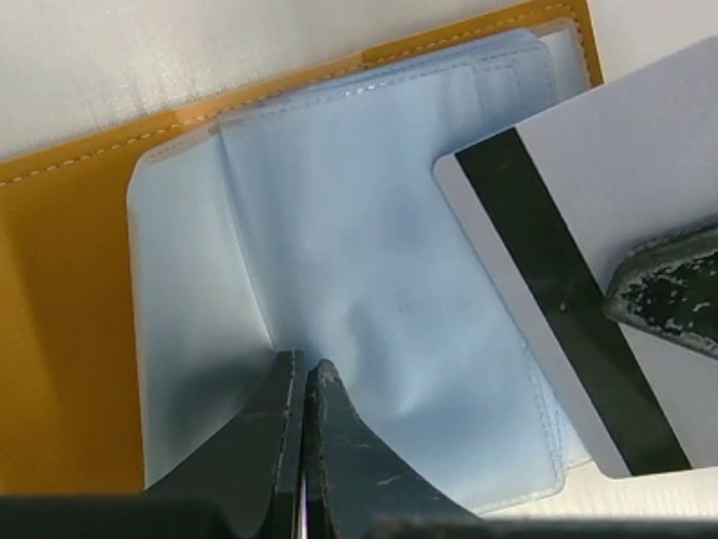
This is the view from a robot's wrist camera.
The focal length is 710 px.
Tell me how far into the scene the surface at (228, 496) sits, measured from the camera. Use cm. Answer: Around 7.7 centimeters.
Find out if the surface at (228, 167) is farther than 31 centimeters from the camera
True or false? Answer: False
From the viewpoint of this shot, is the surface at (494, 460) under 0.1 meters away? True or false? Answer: False
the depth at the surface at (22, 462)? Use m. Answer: Maybe 0.125 meters.
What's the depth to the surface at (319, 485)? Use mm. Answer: Roughly 82 millimeters.
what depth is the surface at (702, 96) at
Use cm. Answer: It's roughly 11.6 centimeters from the lens.
